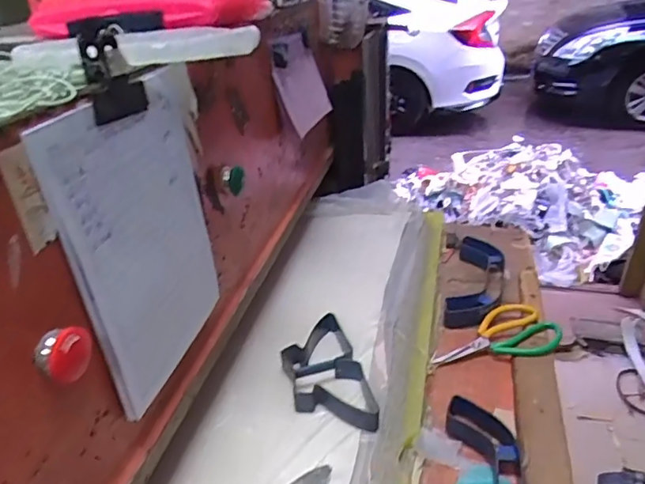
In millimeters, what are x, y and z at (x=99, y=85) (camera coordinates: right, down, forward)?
(-178, -125, 406)

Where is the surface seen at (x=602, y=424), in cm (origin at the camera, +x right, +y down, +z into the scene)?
(94.5, 61.4, 171.6)

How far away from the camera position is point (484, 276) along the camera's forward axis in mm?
932

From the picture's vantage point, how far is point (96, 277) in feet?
1.31

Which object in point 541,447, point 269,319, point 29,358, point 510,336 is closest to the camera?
point 29,358

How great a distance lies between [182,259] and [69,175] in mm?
172

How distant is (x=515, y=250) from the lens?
1.01 metres

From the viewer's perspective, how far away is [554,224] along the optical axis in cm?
254.9

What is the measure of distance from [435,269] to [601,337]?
4.950 feet

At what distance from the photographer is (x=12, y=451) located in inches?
13.56

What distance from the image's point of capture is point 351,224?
1069 millimetres

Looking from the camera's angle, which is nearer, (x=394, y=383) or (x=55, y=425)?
(x=55, y=425)

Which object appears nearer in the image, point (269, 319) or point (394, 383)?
point (394, 383)

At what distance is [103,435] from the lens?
435mm

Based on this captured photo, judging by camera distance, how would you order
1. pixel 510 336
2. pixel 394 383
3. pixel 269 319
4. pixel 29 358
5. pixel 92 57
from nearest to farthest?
pixel 29 358
pixel 92 57
pixel 394 383
pixel 510 336
pixel 269 319

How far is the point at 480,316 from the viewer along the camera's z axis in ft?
2.62

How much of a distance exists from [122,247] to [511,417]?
0.50 meters

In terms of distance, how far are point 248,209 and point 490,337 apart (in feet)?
1.33

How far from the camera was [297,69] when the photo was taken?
924 mm

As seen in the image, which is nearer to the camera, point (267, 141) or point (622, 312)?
point (267, 141)

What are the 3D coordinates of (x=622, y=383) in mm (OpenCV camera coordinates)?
(1132, 535, 1921)

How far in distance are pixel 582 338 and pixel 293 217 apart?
166.3 cm

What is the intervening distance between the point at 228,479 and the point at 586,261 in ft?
7.69
